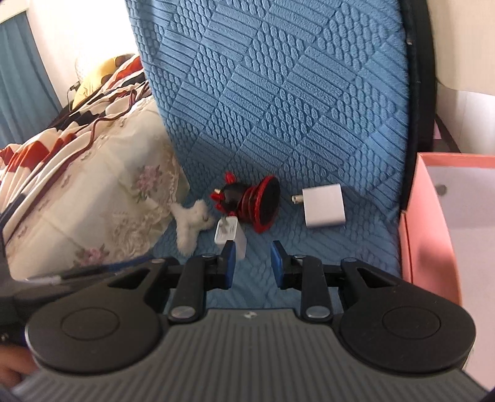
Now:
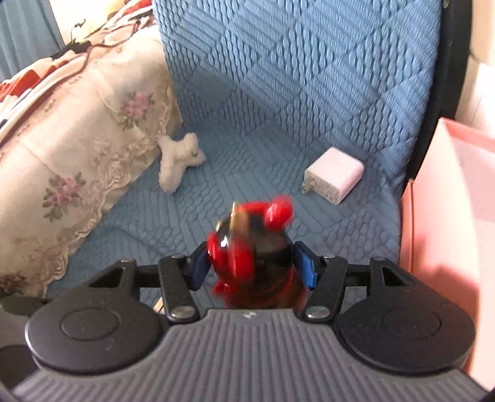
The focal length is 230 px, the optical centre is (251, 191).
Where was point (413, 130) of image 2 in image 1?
[398, 166]
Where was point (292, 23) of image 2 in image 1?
[277, 90]
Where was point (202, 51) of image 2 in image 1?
[200, 123]
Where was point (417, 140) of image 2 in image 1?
[404, 174]
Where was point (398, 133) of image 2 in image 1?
[385, 171]
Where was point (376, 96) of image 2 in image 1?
[359, 142]
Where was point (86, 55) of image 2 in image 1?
[91, 129]
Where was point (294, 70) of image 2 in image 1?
[285, 133]
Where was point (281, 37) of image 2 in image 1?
[268, 104]
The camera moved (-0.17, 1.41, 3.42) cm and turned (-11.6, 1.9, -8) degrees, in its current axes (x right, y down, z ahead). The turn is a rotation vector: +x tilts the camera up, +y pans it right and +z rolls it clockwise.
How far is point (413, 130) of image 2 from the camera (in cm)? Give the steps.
Match in image 1: (398, 166)
Lens distortion: too large to triangulate
Depth by eye ≈ 19.9 cm
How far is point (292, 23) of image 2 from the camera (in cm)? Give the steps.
Match in image 1: (277, 90)
Lens distortion: too large to triangulate
Depth by eye ≈ 19.6 cm
